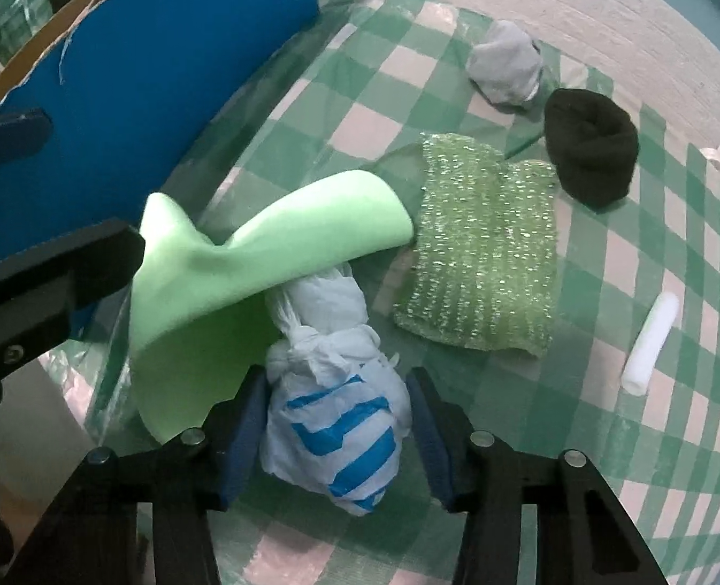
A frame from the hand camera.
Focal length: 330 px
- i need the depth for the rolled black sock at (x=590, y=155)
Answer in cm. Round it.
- 13 centimeters.
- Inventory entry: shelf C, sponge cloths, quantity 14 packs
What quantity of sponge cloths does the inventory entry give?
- 14 packs
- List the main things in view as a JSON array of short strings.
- ["knotted plastic bag", "light green bent sheet", "sparkly knitted cloth", "dark rolled fabric", "grey balled item", "white stick", "blue box", "checked tablecloth", "black gripper"]
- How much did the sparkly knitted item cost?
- The photo doesn't show a price, so I can't tell what it cost.
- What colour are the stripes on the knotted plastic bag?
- Blue
